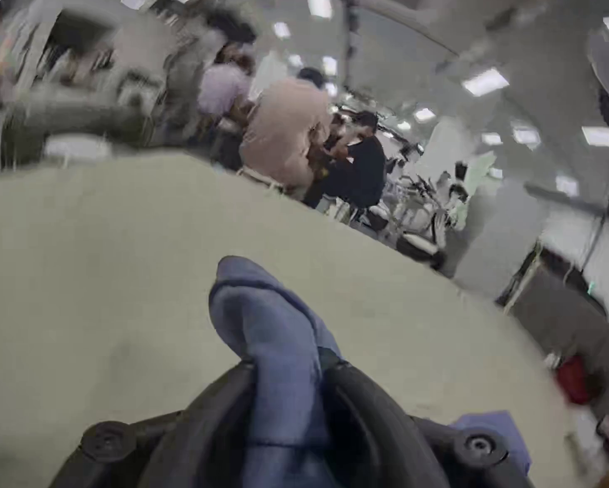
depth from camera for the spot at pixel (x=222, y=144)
Roughly 1.44 metres
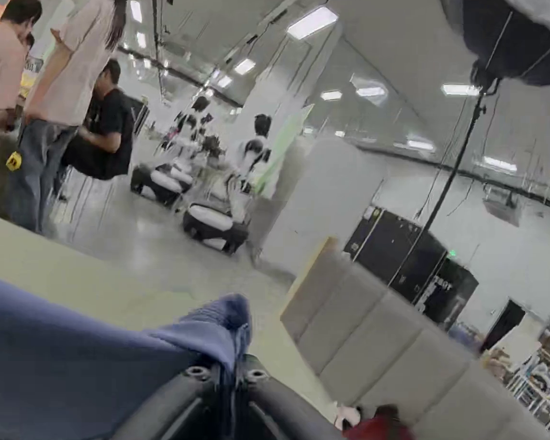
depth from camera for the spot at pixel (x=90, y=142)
Roughly 1.36 metres
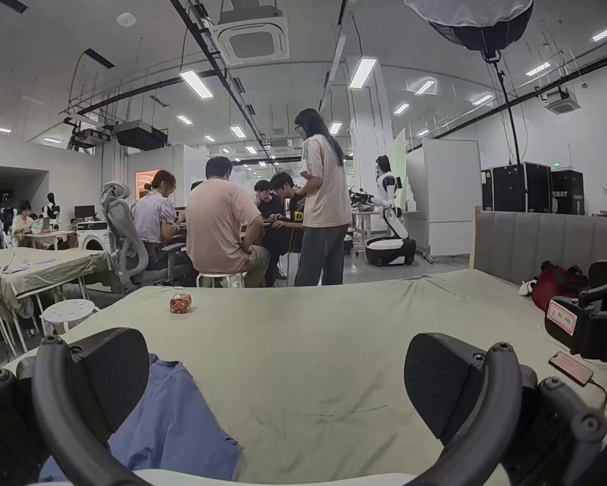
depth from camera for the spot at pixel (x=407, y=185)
Roughly 3.56 metres
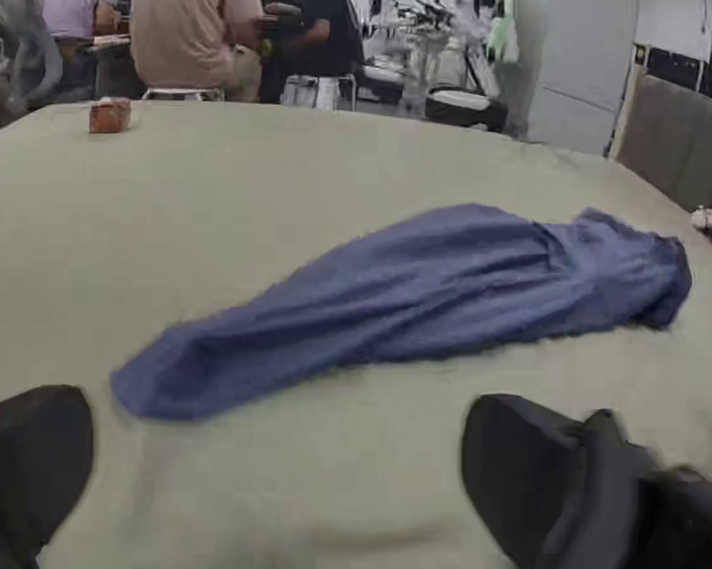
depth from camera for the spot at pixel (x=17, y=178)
Roughly 0.39 metres
